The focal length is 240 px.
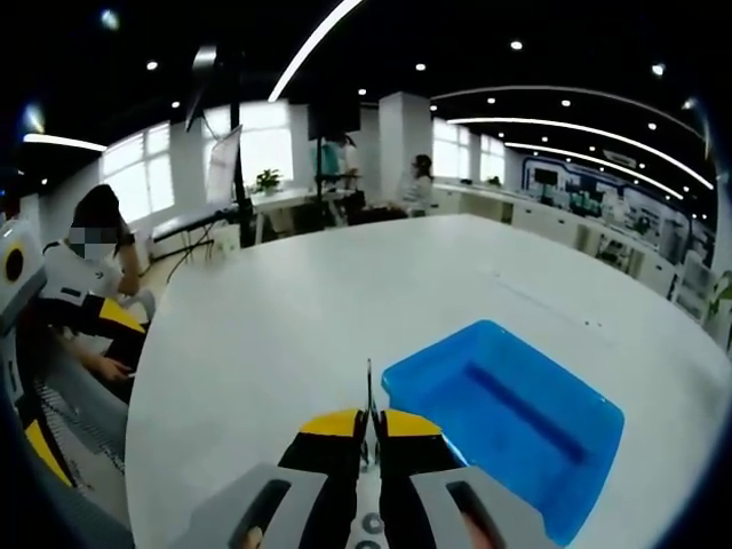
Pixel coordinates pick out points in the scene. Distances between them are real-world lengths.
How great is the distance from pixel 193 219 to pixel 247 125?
392.4 cm

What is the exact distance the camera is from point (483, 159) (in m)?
5.021

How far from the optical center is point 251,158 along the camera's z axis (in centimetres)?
326.7

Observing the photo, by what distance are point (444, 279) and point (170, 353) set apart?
0.428m

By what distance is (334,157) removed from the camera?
1.537 m

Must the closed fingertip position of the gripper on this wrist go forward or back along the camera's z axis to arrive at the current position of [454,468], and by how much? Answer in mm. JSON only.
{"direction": "back", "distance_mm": 70}

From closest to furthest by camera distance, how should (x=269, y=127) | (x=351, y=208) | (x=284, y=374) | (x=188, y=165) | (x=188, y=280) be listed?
1. (x=284, y=374)
2. (x=188, y=280)
3. (x=351, y=208)
4. (x=188, y=165)
5. (x=269, y=127)

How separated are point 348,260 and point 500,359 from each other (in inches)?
13.94

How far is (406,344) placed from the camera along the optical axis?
255 mm

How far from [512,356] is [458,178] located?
20.123ft

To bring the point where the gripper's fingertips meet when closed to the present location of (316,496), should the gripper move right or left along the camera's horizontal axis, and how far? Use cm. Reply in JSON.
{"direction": "left", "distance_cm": 1.7}

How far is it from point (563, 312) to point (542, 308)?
0.041m

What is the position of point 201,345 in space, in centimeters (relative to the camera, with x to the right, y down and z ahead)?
(-20.7, 6.4, 24.6)

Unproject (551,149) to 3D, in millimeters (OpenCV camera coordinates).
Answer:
(4707, -3724, 4005)

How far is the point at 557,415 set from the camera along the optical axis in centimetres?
13.7

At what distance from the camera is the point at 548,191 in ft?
12.711

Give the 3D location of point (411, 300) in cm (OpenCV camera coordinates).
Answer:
(6.1, 0.8, 33.9)

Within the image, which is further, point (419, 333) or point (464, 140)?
point (464, 140)

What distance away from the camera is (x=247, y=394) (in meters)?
0.192

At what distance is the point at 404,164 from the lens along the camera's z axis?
3.594 metres

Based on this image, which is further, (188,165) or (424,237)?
(188,165)

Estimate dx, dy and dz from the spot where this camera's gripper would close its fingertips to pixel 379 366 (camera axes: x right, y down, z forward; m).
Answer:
(0.007, 0.008, 0.103)

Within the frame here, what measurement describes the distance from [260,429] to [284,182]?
439.6 cm

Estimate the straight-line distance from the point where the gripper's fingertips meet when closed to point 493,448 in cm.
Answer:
10.7

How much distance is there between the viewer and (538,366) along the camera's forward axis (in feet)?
0.516

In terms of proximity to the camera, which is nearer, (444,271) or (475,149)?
(444,271)

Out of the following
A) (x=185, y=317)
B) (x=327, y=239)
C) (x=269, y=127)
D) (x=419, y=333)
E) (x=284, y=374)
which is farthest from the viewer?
(x=269, y=127)
